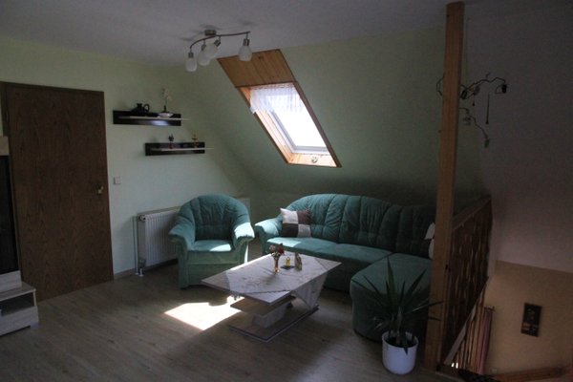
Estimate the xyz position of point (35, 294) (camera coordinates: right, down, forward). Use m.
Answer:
(-2.37, 0.98, 3.57)

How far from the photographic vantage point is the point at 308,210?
4840mm

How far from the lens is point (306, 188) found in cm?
547

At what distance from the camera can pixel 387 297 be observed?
2.78m

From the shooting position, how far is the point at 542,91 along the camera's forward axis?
2.80 meters

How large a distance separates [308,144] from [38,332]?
3502mm

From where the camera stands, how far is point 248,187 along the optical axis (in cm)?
593

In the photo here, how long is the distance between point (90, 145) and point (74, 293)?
1538 mm

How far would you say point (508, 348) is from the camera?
5023 millimetres

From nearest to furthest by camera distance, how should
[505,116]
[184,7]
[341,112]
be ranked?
[184,7] < [505,116] < [341,112]

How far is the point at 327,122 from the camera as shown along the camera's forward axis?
4.19m

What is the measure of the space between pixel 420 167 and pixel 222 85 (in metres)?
2.47

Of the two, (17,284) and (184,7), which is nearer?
(184,7)

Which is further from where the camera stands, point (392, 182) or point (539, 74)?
point (392, 182)

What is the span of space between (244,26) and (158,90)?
2.14 meters

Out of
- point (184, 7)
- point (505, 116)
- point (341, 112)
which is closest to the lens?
point (184, 7)

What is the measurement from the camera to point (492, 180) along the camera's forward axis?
3.75m

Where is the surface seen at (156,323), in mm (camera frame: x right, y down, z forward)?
(-1149, 1166, 3326)

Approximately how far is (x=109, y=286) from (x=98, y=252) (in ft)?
1.25

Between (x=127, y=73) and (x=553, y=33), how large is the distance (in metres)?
3.91

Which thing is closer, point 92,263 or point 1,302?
point 1,302

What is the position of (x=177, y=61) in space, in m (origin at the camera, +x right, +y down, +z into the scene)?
(-1.20, -1.42, 4.14)

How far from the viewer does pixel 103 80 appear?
13.0 feet
